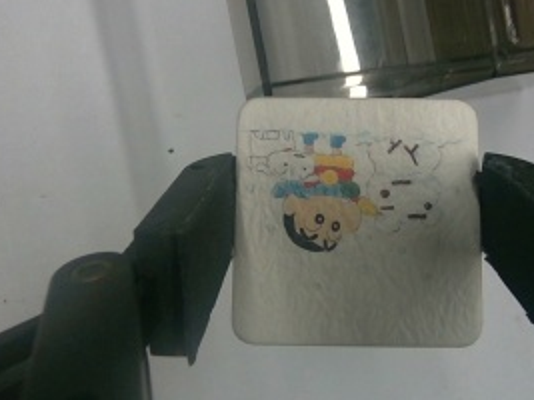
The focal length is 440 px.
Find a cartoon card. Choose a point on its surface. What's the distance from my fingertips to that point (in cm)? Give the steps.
Where the fingertips would meet: pixel (351, 184), depth ≈ 11.2 cm
Cartoon card: pixel (357, 259), depth ≈ 8.6 cm
Ahead = object depth - fingertip depth = 8.6 - 11.2 = -2.6 cm
Right of the fingertips ≈ -0.1 cm
Down from the fingertips ≈ 1.3 cm
Straight-line distance = sqrt(ahead^2 + right^2 + down^2) = sqrt((-2.6)^2 + (-0.1)^2 + 1.3^2) = 2.9 cm
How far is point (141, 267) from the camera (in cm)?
6.4
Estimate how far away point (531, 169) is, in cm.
8.4
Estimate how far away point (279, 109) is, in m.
0.09
